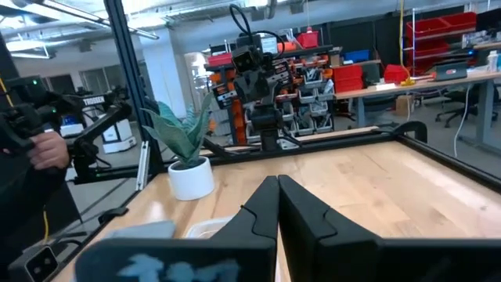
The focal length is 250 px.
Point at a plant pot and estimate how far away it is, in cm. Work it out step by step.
Position in the image: (192, 180)
Endpoints: (170, 183), (212, 175)
Apparent size = √((212 - 170)² + (183 - 175)²) = 43 px
True size ≈ 9.8 cm
Distance = focal length × true size / apparent size = 250 × 9.8 / 43 = 57.0 cm
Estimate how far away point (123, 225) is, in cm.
51.0
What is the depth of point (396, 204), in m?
0.43
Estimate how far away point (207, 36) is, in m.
4.76
